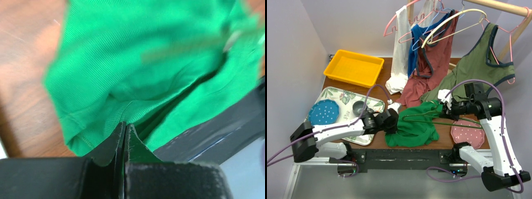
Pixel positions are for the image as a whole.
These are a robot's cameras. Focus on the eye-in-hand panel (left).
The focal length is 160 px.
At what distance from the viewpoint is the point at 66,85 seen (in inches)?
5.87

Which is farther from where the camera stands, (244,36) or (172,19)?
(244,36)

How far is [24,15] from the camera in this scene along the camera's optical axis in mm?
163

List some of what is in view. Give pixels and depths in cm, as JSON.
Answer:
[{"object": "brown wooden table", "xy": [25, 75], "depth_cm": 17.6}]

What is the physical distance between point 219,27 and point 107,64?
0.166m

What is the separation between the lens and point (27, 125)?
0.189m

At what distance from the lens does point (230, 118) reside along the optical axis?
0.922 ft

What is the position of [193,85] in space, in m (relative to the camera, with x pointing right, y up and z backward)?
(0.080, 0.021, -0.220)

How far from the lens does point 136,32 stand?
0.573 feet

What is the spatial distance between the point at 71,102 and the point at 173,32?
14.4 centimetres

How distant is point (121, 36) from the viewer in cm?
16.5

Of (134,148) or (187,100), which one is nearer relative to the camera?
(134,148)

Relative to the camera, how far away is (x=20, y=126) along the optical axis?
18.7 cm

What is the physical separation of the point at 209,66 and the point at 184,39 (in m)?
0.052

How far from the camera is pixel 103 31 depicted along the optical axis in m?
0.159

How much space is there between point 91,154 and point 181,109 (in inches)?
6.65

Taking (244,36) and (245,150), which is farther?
(245,150)

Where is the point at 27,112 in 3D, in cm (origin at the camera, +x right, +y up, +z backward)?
(-12.6, -1.4, -18.6)
